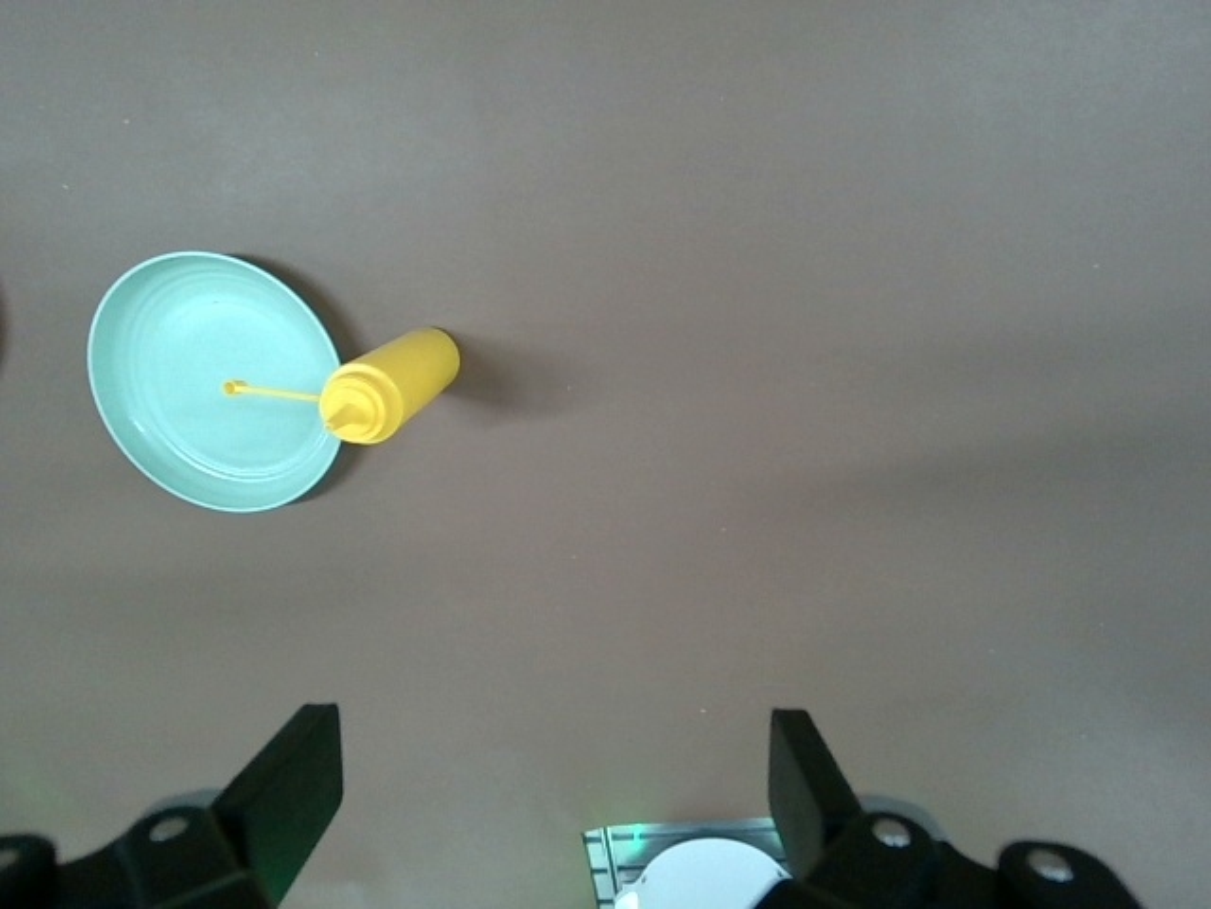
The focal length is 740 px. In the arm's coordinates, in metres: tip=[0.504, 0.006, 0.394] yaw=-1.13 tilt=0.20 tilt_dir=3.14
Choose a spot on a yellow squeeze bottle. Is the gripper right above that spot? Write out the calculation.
Yellow squeeze bottle: at (368, 398)
Going straight down, the gripper lands at: (636, 384)
Gap right in the image ≈ -0.140 m
Gap up in the image ≈ 0.022 m
Image right, in the arm's axes = (cos(yaw), sin(yaw)) = (cos(-1.13), sin(-1.13)) = (0.427, -0.904)
Image up, in the arm's axes = (-sin(yaw), cos(yaw)) = (0.904, 0.427)
Move = gap right * image right + gap up * image up = -0.140 * (0.427, -0.904) + 0.022 * (0.904, 0.427) = (-0.040, 0.136) m
New position = tip + move = (0.504, 0.006) + (-0.040, 0.136) = (0.464, 0.142) m
Distance to move = sqrt((-0.040)^2 + 0.136^2) = 0.142 m
Lined up (within 0.02 m)? 0.142 >= 0.02, so no
